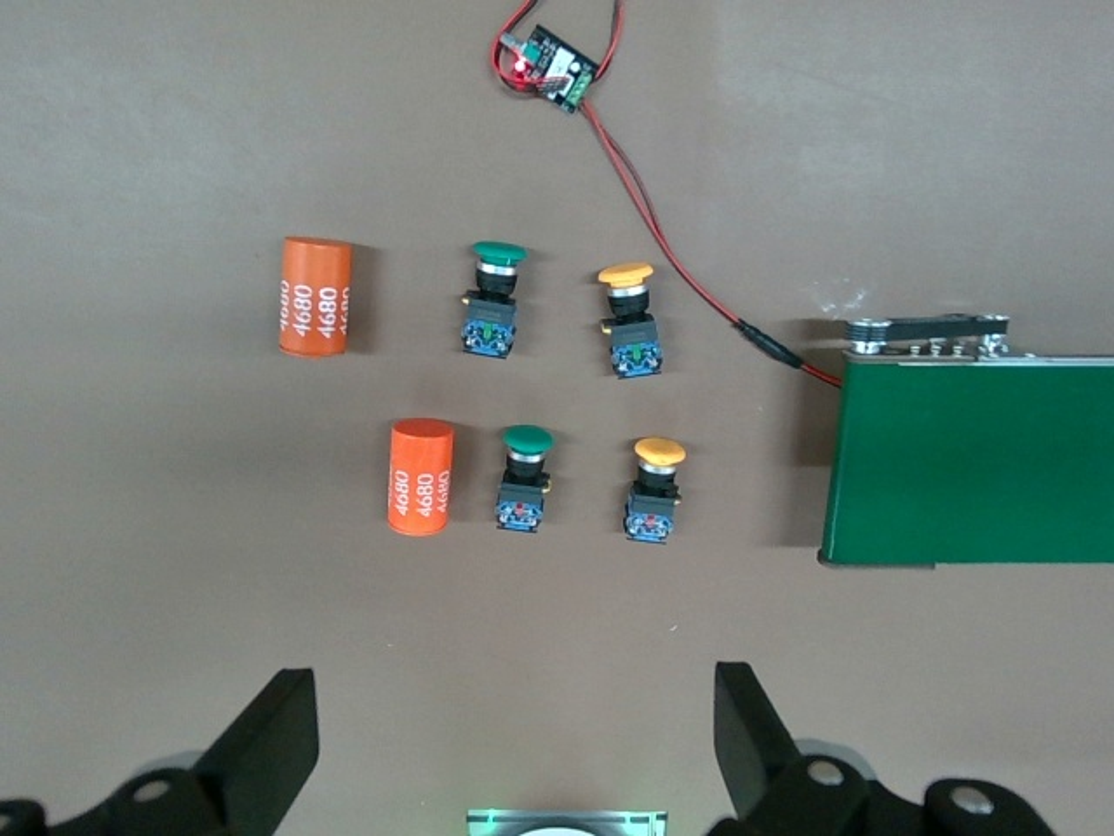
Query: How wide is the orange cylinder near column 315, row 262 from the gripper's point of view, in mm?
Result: Best guess: 45 millimeters.
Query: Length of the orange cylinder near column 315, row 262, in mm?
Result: I'd guess 80 millimeters.
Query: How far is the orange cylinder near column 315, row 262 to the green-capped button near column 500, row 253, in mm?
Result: approx 125 millimeters
